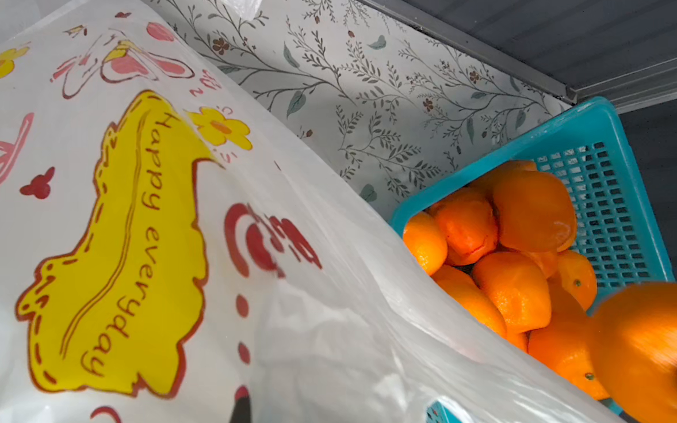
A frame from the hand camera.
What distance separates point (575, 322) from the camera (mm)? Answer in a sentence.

The distance from the camera to point (575, 322) is 450 millimetres.

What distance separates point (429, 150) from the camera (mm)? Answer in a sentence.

The distance from the camera to point (429, 150) is 485 millimetres.

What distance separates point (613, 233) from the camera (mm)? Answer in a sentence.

The distance from the camera to point (613, 233) is 530 millimetres.

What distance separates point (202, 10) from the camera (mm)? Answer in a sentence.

The distance from the camera to point (202, 10) is 333 millimetres.

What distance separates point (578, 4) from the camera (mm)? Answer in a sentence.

The distance from the camera to point (578, 4) is 513 millimetres.

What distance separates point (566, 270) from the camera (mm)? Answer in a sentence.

The distance from the camera to point (566, 270) is 512 millimetres.

